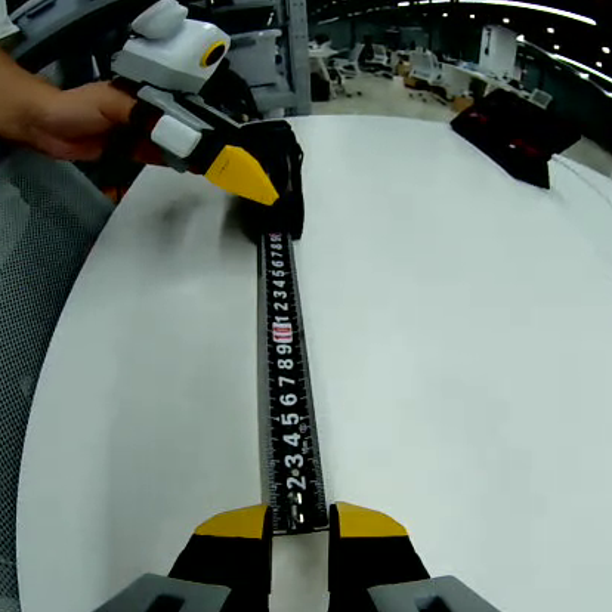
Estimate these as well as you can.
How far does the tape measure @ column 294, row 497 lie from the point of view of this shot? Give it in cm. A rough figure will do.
Close to 12 cm.
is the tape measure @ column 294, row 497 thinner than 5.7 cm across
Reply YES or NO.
YES
